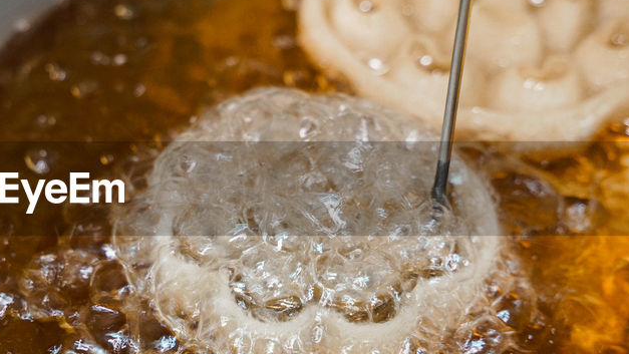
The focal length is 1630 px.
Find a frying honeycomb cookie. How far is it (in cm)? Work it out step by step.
Location: (306, 235)
Edges: (117, 223), (499, 246)
Size in pixels = √((499 - 117)² + (246 - 223)²) = 383 px
Real size ≈ 7.8 cm
Distance from the camera = focal length · real size / size in pixels = 1630 · 7.8 / 383 = 33.2 cm
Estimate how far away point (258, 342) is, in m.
0.319
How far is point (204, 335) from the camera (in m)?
0.322
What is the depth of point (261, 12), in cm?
39.1
